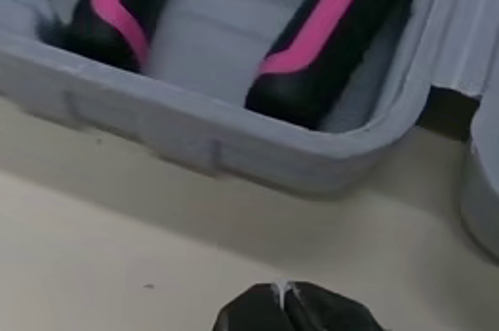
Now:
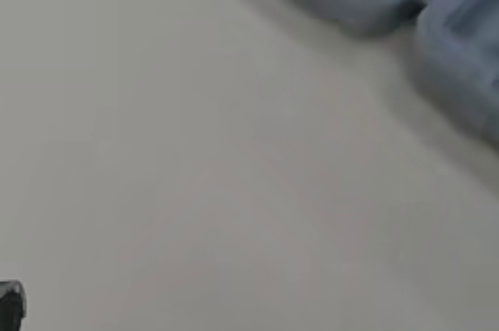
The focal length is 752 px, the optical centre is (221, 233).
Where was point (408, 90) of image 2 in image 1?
[470, 264]
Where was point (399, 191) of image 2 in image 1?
out of view
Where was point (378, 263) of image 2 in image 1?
out of view
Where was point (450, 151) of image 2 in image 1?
out of view
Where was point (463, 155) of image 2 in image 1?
out of view
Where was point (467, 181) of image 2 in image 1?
out of view
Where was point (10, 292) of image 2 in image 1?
on the gripper
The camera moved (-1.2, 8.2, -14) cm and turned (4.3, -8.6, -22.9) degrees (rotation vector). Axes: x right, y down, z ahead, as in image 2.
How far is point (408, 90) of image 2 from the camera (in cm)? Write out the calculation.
Match in image 1: (470, 264)
Lens distortion: small
Without the rotation = (470, 264) rotated by (-4.3, 8.6, 22.9) degrees = (557, 448)
Parallax in y = 448 − 90 = 358 px
Pixels from centre = 448 − 233 = 215 px
Depth = (focal length × move down − pixels from centre × move ahead) ÷ parallax = (752 × 8.2 − 215 × (-14)) ÷ 358 = (6166.4 − (-3010)) ÷ 358 = 9176.4 ÷ 358 = 25.6 cm
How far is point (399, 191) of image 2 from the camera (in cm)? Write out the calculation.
Match in image 1: out of view, so can't triangulate
Depth ≈ 23.8 cm
